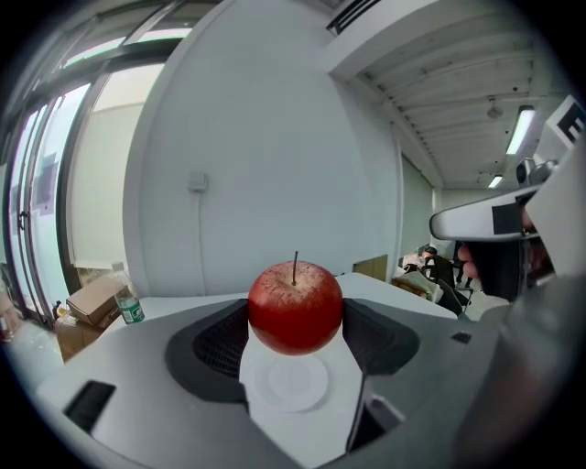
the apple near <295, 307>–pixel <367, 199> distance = 48.2 inches
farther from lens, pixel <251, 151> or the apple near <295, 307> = Pixel <251, 151>
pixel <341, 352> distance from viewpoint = 10.8 inches
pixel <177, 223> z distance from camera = 19.6 inches
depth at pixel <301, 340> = 2.7 inches
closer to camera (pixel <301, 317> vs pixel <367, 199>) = Pixel <301, 317>
